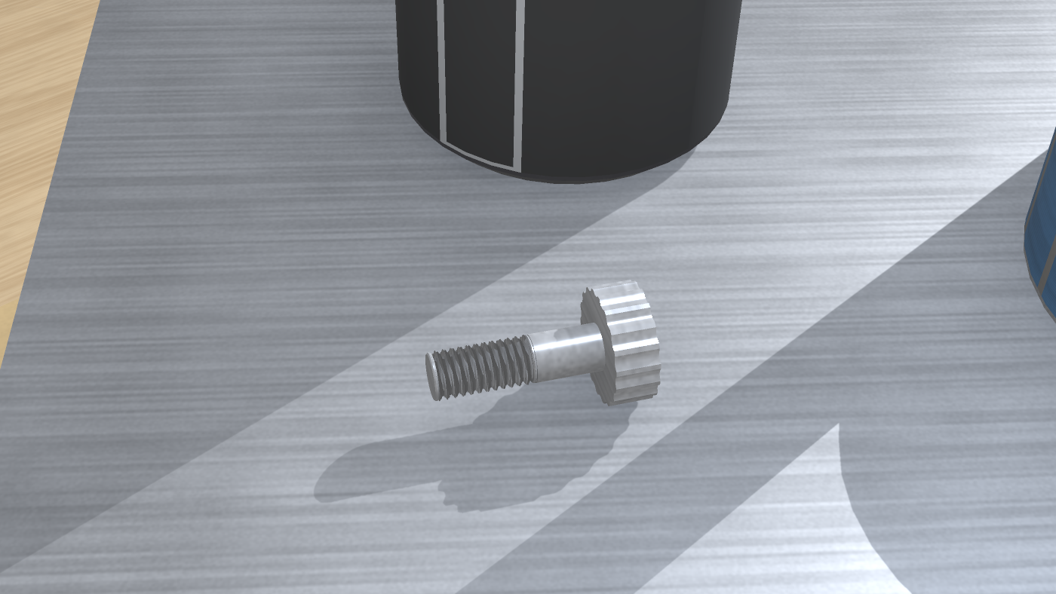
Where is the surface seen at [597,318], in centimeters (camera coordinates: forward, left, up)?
(23.5, -1.1, -0.3)

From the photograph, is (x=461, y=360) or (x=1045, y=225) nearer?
(x=461, y=360)

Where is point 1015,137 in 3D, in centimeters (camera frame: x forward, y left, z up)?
(29.6, -9.6, 3.1)

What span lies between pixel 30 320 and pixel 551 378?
0.090 meters

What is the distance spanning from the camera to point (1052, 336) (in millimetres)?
256

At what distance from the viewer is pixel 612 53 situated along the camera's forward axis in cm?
25.8

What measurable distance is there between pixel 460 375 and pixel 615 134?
0.209ft

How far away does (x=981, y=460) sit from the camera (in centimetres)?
23.5

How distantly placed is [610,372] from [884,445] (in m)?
0.045

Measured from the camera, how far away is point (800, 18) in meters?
0.326

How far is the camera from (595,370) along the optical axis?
23.6 cm

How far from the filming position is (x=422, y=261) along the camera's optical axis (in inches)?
10.48

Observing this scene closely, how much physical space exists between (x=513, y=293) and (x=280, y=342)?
0.134 ft

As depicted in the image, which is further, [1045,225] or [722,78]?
[722,78]

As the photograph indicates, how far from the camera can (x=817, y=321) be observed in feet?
0.844

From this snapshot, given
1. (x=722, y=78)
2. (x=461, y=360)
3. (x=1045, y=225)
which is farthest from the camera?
(x=722, y=78)

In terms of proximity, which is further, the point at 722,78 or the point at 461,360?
the point at 722,78

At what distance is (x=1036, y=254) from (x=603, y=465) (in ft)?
0.282

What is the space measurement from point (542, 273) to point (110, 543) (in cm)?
8.8

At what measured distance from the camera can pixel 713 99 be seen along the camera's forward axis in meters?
0.282

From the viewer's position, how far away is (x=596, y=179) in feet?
0.910

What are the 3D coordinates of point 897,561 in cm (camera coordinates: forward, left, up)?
(22.1, -5.4, -3.9)

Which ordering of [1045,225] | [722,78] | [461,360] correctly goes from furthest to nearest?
1. [722,78]
2. [1045,225]
3. [461,360]
